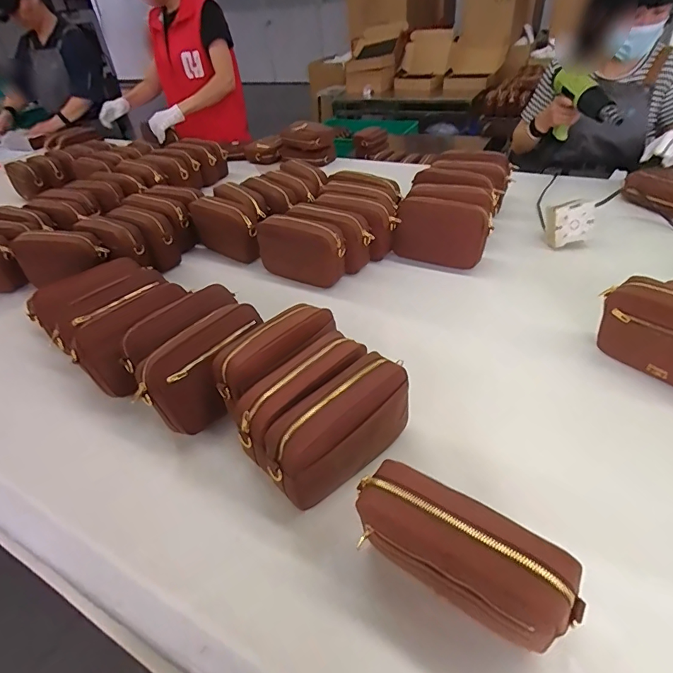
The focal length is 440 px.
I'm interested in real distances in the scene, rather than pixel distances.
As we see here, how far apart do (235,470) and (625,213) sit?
1.028 meters

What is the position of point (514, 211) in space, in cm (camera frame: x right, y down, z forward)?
(43.5, -30.6, 107.2)

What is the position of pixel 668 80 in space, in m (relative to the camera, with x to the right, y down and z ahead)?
(0.857, -0.660, 1.131)

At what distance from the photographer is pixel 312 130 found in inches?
59.10

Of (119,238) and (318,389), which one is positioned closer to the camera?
(318,389)

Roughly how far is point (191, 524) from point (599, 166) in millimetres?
1454

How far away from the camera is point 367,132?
6.733 feet

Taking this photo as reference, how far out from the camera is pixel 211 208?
3.156 ft

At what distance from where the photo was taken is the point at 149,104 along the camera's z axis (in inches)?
75.11

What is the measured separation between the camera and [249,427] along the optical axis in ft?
1.665

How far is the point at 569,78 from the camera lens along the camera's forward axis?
1.102m

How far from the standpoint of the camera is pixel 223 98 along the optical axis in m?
1.670

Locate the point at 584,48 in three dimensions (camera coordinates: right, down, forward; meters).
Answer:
(0.674, -0.781, 1.188)

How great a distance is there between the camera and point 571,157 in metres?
1.271

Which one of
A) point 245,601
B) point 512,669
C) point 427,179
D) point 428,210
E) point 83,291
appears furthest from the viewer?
point 427,179

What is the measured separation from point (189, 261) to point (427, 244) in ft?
1.805

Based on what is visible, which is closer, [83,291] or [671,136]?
[83,291]

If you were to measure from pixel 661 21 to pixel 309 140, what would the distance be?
3.289 ft

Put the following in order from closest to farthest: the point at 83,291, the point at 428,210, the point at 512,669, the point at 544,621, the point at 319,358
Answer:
the point at 544,621
the point at 512,669
the point at 319,358
the point at 83,291
the point at 428,210

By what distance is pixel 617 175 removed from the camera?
4.051 ft

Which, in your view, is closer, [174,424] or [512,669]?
[512,669]

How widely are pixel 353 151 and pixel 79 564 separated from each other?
1990 millimetres

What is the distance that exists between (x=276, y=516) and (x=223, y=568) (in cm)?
7.8
